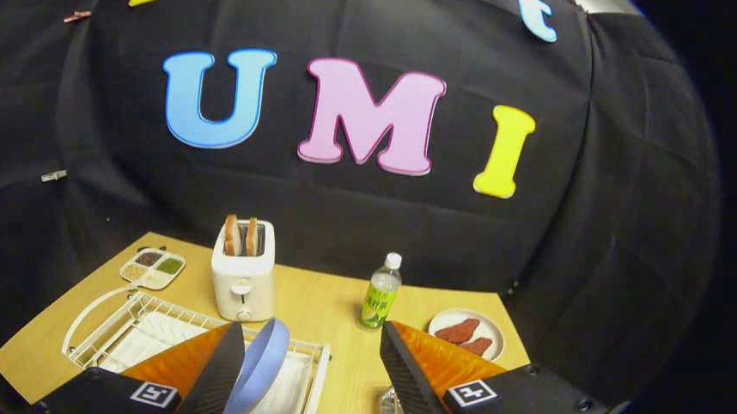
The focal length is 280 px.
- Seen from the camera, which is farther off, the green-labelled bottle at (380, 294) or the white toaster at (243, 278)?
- the green-labelled bottle
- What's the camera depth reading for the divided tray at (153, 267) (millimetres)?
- Estimated at 536 mm.
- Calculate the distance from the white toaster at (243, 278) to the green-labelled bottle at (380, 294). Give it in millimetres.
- Roughly 257 mm in a straight line.
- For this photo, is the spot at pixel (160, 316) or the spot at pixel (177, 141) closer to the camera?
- The spot at pixel (160, 316), by the look of it.
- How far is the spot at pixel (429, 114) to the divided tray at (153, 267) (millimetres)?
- My estimate is 831 mm.
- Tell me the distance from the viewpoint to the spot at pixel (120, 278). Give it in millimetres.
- It's roughly 460 mm from the lens.
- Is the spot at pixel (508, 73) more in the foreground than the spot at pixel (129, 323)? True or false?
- false
